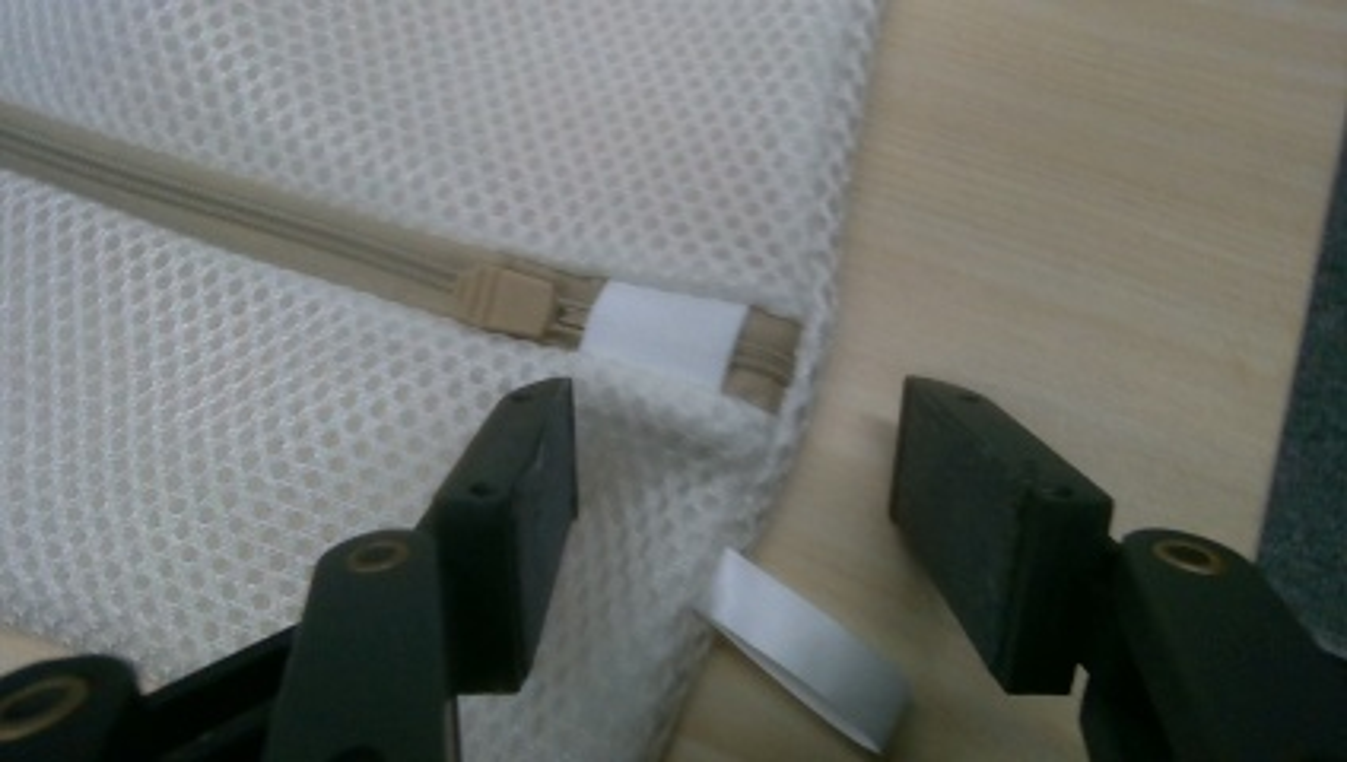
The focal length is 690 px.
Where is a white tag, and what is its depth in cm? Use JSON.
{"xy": [802, 646], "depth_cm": 9.0}
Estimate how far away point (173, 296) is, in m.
0.122
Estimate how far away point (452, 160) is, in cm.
12.3
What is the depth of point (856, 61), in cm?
12.4
